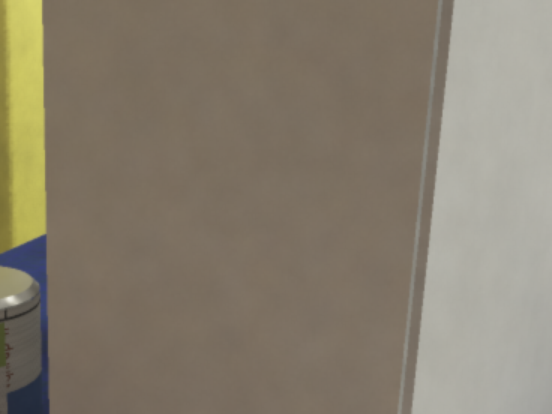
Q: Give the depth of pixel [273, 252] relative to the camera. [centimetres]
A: 30.7 centimeters
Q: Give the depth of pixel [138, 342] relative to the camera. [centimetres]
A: 35.0 centimeters
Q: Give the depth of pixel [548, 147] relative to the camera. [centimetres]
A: 37.6 centimeters
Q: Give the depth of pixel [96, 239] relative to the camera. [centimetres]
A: 35.2 centimeters
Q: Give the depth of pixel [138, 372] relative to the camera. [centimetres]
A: 35.3 centimeters
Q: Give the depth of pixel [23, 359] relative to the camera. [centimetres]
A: 48.8 centimeters
